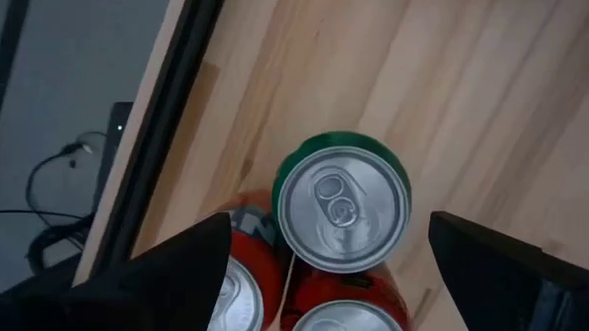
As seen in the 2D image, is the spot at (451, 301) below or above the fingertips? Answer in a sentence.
In the 2D image, the spot at (451, 301) is below the fingertips.
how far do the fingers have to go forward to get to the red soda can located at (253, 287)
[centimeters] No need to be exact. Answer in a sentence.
In the gripper's forward direction, the gap from the tips to the red soda can located at (253, 287) measures 2 centimetres.
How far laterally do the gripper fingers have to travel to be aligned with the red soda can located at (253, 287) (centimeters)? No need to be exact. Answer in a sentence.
The left/right displacement of the red soda can located at (253, 287) relative to the tool tip is 3 centimetres to the left.
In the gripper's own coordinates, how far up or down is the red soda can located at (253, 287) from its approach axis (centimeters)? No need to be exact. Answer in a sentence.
According to the wrist camera, the red soda can located at (253, 287) sits relative to the claw's center line at 4 centimetres down.
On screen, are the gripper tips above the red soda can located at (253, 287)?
Yes.
